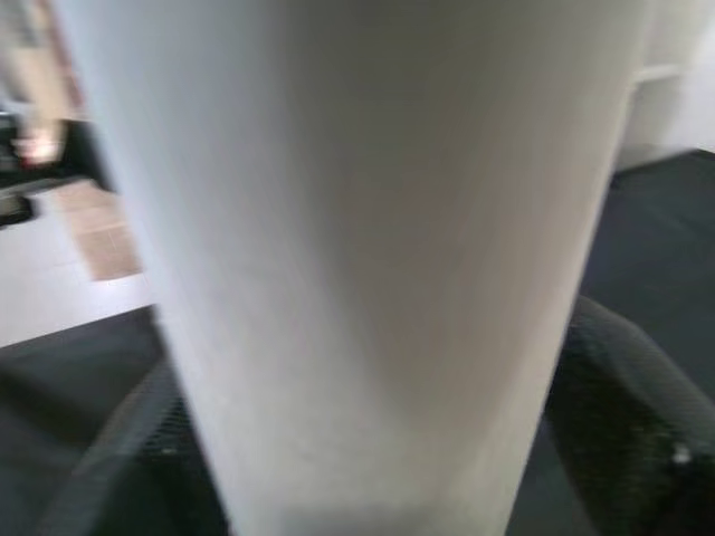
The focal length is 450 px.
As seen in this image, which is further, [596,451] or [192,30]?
[596,451]

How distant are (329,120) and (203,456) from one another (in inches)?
1.96

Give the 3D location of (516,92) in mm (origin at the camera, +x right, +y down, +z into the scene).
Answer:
(14, -15, 40)

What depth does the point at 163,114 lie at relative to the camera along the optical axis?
3.8 cm

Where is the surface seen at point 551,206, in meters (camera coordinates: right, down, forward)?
(0.021, -0.006, 0.048)

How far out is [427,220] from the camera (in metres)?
0.04

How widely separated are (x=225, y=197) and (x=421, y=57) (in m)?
0.02

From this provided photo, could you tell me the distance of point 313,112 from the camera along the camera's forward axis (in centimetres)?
3.8

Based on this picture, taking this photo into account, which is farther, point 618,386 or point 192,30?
point 618,386

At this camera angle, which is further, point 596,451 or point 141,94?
point 596,451

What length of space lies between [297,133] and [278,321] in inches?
0.78

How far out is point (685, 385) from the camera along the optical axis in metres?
0.06

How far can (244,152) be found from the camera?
39 millimetres

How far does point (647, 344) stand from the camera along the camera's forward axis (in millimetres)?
70

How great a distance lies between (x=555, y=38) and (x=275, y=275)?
33mm

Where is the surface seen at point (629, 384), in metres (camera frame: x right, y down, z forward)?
(0.037, 0.017, 0.061)

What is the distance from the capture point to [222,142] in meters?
0.04

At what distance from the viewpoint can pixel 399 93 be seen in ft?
0.12

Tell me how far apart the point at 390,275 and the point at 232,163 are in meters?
0.02

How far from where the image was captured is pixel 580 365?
0.215 feet

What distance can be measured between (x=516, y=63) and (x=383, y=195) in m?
0.02
